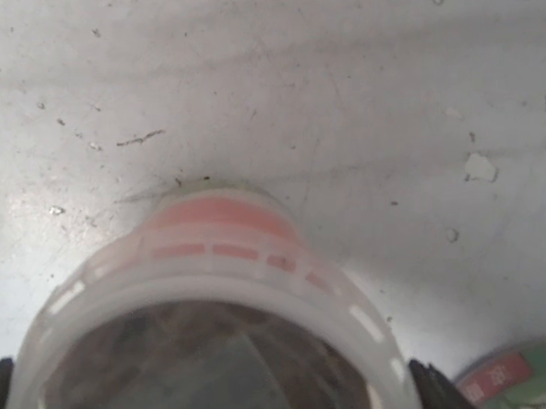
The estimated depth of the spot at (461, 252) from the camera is 6 inches.
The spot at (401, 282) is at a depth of 6 inches.
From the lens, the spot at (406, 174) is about 5 inches away.
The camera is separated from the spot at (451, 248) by 6 inches.
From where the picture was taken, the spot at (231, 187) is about 5 inches away.
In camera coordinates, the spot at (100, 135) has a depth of 5 inches.
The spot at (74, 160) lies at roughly 5 inches from the camera.
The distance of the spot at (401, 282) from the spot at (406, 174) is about 1 inch.
